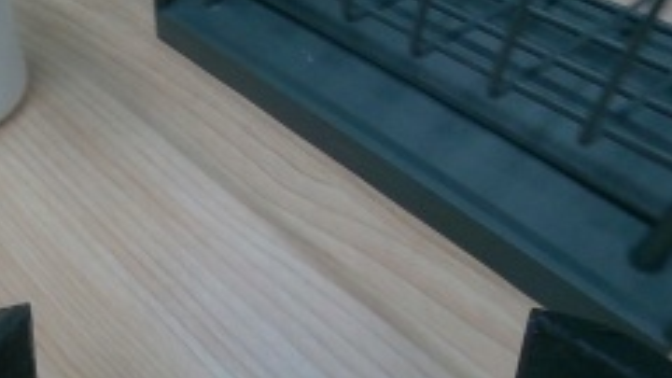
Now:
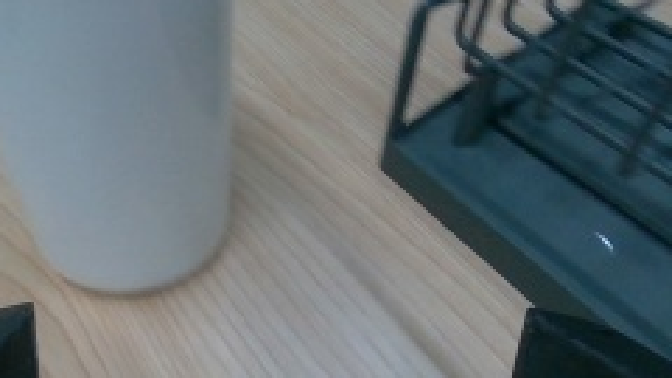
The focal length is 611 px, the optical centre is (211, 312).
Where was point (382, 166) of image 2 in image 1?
[158, 35]
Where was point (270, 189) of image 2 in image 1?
[67, 61]
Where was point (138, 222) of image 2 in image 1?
out of view
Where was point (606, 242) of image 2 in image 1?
[309, 55]
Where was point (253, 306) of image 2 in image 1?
[49, 140]
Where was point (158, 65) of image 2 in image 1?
out of view
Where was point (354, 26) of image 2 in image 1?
out of view
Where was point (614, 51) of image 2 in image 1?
out of view
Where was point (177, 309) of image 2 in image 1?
out of view
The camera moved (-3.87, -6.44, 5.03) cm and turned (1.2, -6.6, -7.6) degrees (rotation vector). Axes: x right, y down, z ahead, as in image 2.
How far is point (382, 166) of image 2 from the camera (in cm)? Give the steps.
In image 1: (158, 35)
Lens distortion: small
Corrected for the turn = (158, 35) rotated by (-1.2, 6.6, 7.6) degrees = (264, 50)
Parallax in x = 264 − 382 = -118 px
Pixels from centre = 264 − 211 = 53 px
Depth = (focal length × move right − pixels from centre × move ahead) / parallax = (611 × (-3.87) − 53 × 5.03) / (-118) = (-2364.57 − 266.59) / (-118) = -2631.16 / (-118) = 22.3 cm
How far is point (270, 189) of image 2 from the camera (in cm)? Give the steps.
In image 1: (67, 61)
Lens distortion: small
Corrected for the turn = (67, 61) rotated by (-1.2, 6.6, 7.6) degrees = (173, 68)
Parallax in y = 68 − 189 = -121 px
Pixels from centre = 68 − 312 = -244 px
Depth = (focal length × move down − pixels from centre × move ahead) / parallax = (611 × (-6.44) − (-244) × 5.03) / (-121) = (-3934.84 − (-1227.32)) / (-121) = -2707.52 / (-121) = 22.4 cm
